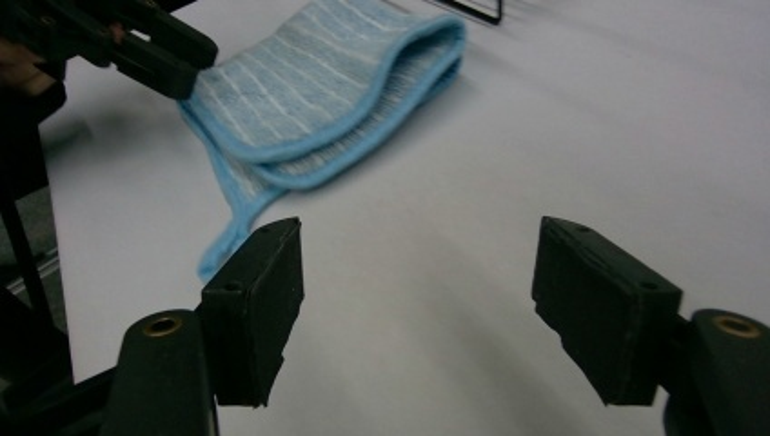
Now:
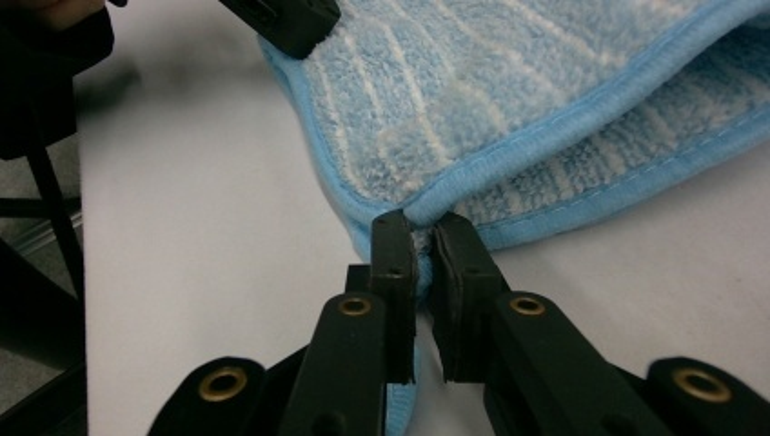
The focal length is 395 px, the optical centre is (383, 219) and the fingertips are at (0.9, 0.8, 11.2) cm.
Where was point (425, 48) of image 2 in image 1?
[279, 84]
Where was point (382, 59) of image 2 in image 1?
[256, 94]
